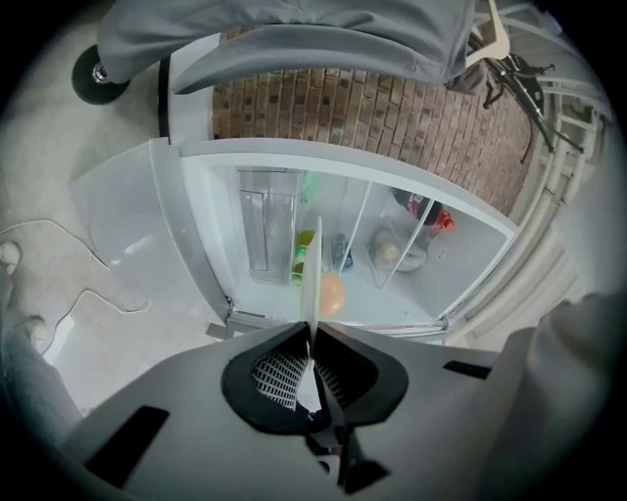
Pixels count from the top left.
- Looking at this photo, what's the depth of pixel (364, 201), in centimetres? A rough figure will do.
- The depth is 35 cm.
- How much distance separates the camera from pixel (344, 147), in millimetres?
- Maybe 177 mm.
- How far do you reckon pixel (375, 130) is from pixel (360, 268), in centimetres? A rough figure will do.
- I'd say 66 cm.
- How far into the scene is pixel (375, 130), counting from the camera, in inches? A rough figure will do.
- 22 in or so.
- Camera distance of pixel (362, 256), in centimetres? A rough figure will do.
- 71 cm.
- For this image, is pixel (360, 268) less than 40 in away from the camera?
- yes
